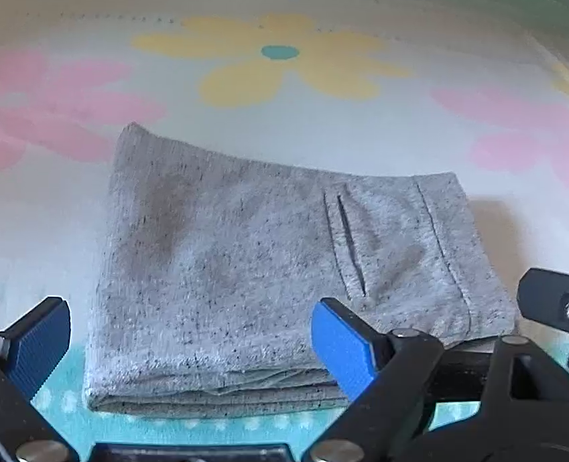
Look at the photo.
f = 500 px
Question: Which sits further from the lens, the surface at (204, 423) or the surface at (489, 43)?
Answer: the surface at (489, 43)

Question: The surface at (327, 75) — depth in centimeters?
Answer: roughly 59.0 centimetres

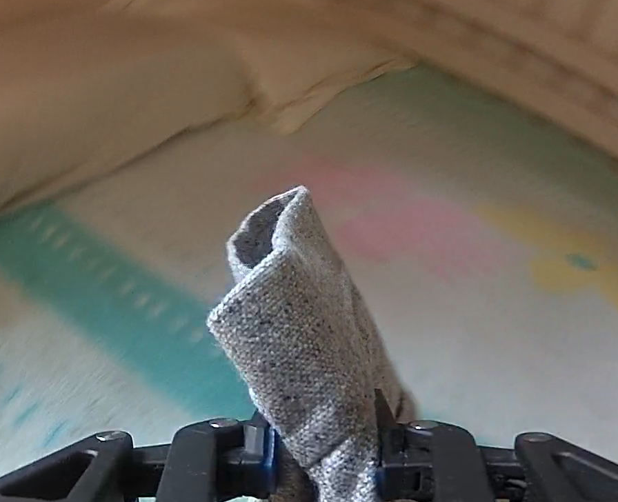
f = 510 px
Question: Which sits further from the lens, the surface at (94, 136) or the surface at (418, 194)?
Answer: the surface at (418, 194)

Question: The surface at (298, 52) — depth in centimeters?
Answer: roughly 84.0 centimetres

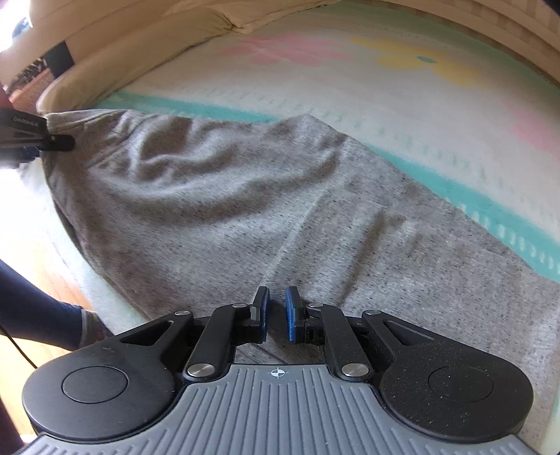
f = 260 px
Question: Which sits further from the lens, the surface at (199, 139) or the surface at (197, 50)?
Answer: the surface at (197, 50)

Question: The surface at (396, 182) — depth in centimeters?
Answer: roughly 19.0 centimetres

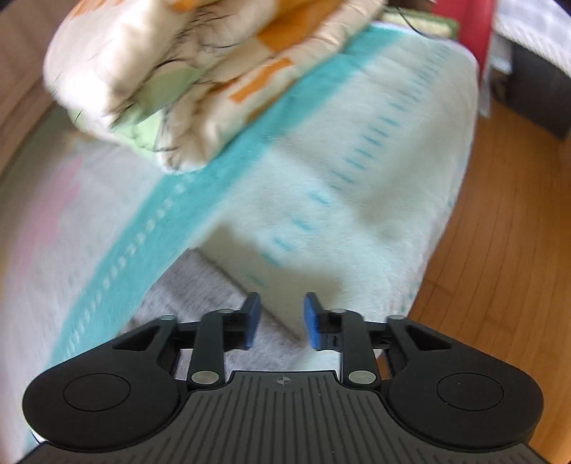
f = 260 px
Question: Which sits further from the lens, the surface at (101, 257) or the surface at (142, 129)?
Answer: the surface at (101, 257)

Question: The surface at (413, 209) — depth in centimeters?
Answer: roughly 23.3 centimetres

